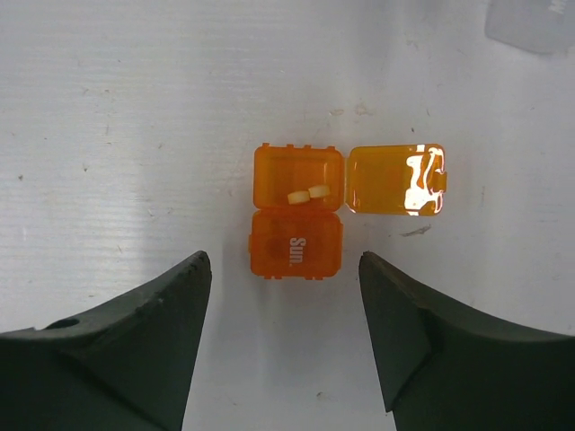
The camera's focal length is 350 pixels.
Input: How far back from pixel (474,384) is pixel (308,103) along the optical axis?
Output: 11 centimeters.
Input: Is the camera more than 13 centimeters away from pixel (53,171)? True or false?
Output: True.
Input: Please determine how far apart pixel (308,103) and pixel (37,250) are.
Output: 15 centimeters.
